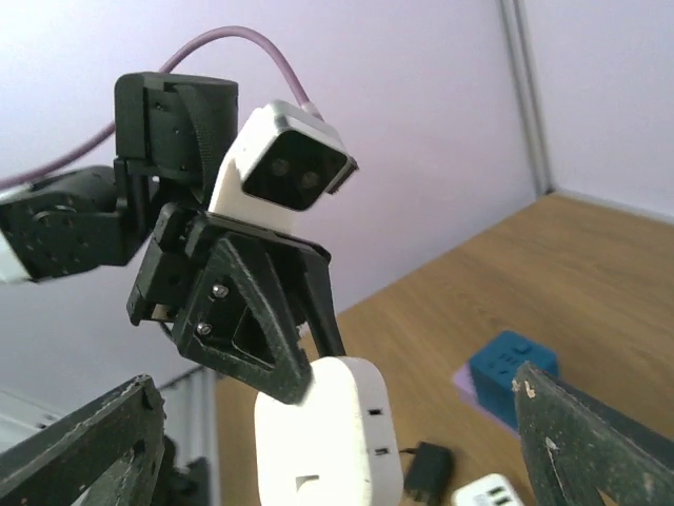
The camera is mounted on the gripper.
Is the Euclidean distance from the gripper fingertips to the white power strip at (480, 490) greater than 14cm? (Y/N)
Y.

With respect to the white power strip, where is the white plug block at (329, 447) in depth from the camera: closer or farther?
Closer.

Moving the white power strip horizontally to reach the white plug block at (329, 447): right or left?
Left.

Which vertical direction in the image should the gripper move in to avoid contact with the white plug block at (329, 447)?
Up.

